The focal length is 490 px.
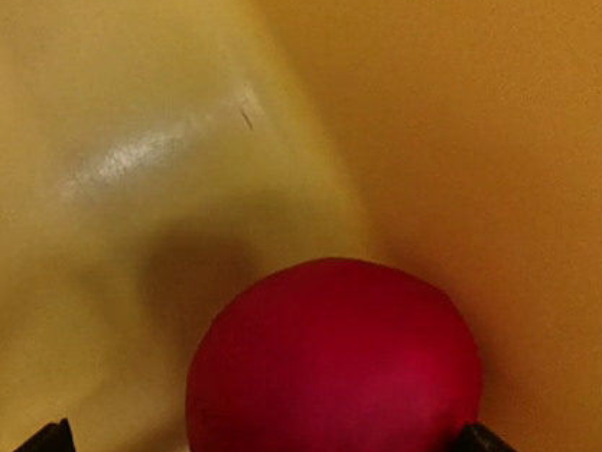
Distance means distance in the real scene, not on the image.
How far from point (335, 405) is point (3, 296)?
4.40 inches

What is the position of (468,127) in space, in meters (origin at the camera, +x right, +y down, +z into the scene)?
(0.037, -0.021, 0.102)

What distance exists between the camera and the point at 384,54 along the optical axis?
0.113 m

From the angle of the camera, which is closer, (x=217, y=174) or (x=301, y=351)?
(x=301, y=351)

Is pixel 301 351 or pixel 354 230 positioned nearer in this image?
pixel 301 351

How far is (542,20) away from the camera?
7.3 centimetres

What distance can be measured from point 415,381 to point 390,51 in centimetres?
7.4

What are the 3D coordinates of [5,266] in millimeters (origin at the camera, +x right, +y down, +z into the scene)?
(-94, 14, 137)

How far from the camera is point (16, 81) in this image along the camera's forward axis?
13.8cm

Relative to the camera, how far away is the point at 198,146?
156mm

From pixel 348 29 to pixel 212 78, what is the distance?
5.7cm

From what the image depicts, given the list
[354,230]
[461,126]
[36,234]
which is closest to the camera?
[461,126]

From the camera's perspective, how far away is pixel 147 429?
0.150 meters

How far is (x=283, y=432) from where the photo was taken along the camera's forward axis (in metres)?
0.093

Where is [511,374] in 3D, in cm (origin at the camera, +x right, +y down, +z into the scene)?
(5.8, 4.1, 12.4)

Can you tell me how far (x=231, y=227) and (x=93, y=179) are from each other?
4.8 centimetres

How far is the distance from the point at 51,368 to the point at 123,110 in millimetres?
88

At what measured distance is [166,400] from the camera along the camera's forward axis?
152 millimetres

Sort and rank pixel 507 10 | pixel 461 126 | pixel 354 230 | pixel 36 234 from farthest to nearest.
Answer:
pixel 354 230
pixel 36 234
pixel 461 126
pixel 507 10

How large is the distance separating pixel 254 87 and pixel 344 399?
0.109 meters

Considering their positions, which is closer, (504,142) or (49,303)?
(504,142)

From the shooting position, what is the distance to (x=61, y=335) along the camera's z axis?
0.468 feet

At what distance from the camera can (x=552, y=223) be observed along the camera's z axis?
0.094 metres
